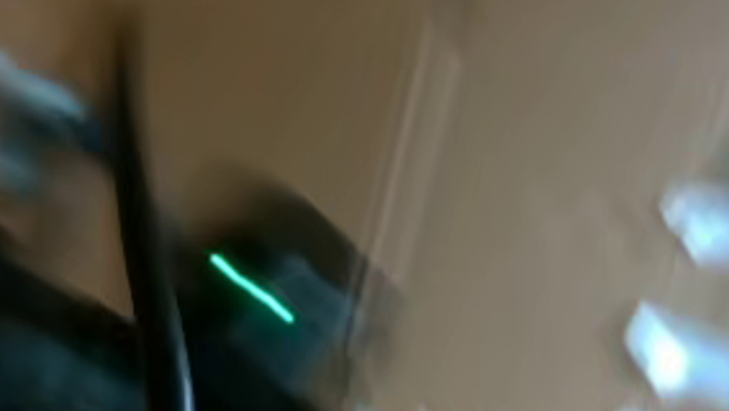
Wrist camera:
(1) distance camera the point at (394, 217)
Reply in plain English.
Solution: Estimated at 94.1 cm.
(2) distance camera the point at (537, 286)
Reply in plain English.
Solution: Estimated at 94.7 cm.
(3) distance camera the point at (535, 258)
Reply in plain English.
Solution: Estimated at 94.4 cm.
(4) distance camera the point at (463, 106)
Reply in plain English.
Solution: Estimated at 93.0 cm.
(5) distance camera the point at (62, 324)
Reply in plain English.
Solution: Estimated at 26.7 cm.
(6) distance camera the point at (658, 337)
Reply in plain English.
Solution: Estimated at 94.9 cm.
